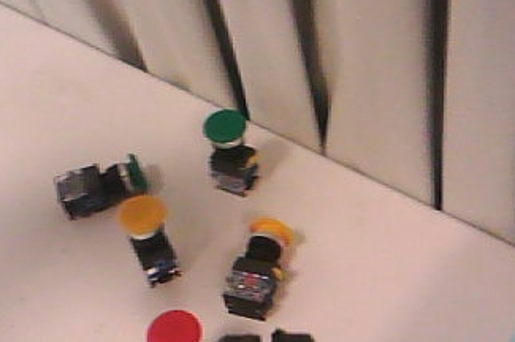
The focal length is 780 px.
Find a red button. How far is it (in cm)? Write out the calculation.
Location: (175, 331)
Opposite edges: (148, 335), (200, 335)
Span in the image = 200 - 148 = 52 px
True span ≈ 3.6 cm
Distance = focal length · true span / span in the image = 780 · 3.6 / 52 = 54.0 cm
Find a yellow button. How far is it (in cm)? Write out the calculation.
Location: (143, 212)
Opposite edges: (118, 215), (165, 215)
Span in the image = 165 - 118 = 47 px
True span ≈ 3.8 cm
Distance = focal length · true span / span in the image = 780 · 3.8 / 47 = 63.1 cm
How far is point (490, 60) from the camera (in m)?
0.486
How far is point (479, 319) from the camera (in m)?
0.594
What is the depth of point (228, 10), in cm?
63.1
